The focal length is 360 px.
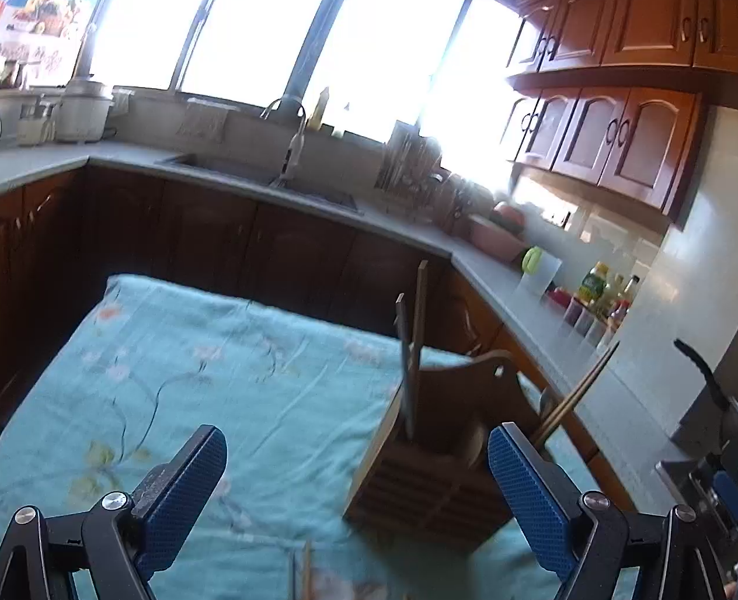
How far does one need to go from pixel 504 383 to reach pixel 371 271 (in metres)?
1.027

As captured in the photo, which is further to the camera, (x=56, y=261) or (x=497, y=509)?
(x=56, y=261)

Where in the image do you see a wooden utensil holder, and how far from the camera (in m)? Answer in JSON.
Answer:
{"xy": [430, 482], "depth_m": 0.251}

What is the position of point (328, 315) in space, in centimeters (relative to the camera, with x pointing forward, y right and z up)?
(134.1, -15.2, -5.6)

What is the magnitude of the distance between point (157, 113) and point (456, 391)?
1.808 m

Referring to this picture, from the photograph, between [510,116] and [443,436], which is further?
[510,116]

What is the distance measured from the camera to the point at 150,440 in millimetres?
271

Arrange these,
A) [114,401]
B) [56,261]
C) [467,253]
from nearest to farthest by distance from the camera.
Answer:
1. [114,401]
2. [56,261]
3. [467,253]

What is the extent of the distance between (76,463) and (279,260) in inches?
41.67

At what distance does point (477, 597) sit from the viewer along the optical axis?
0.236 meters

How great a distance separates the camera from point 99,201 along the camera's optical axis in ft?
3.291

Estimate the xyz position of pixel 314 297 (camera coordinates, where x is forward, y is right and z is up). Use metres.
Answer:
(1.303, -0.196, 0.012)

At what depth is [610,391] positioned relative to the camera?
67.3cm

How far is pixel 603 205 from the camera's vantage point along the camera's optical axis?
121.7 cm

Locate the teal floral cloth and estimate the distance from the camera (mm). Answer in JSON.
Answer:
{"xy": [232, 366], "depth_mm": 413}

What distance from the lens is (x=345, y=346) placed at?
0.546m

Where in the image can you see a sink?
(261, 173)

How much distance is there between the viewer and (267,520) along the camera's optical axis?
0.253 m

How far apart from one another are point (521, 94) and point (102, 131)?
79.62 inches

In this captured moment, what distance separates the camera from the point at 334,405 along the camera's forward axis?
1.380 feet
